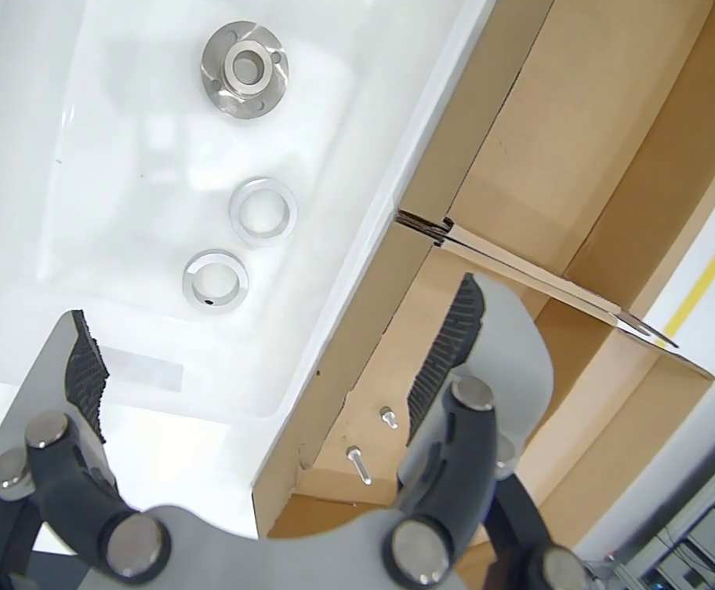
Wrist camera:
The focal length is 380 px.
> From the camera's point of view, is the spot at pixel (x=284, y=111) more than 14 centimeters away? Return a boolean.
True
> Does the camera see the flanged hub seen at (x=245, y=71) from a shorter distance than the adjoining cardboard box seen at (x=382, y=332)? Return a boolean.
True
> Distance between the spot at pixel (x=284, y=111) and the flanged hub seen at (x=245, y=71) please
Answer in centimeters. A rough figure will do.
~4 centimeters
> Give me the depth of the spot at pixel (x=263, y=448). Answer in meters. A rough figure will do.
~0.37 meters
